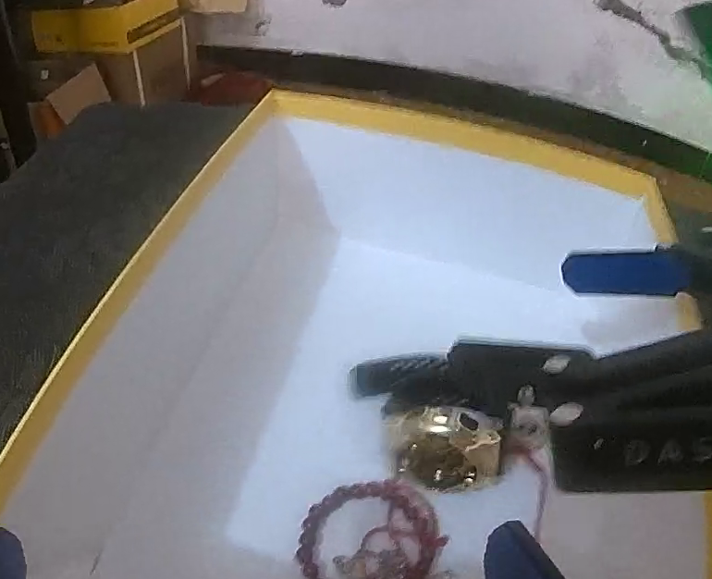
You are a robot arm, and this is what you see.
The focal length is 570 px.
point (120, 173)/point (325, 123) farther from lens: Point (120, 173)
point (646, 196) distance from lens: 31.1cm
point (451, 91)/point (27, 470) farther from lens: Point (451, 91)
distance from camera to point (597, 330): 36.3cm
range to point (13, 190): 43.0cm
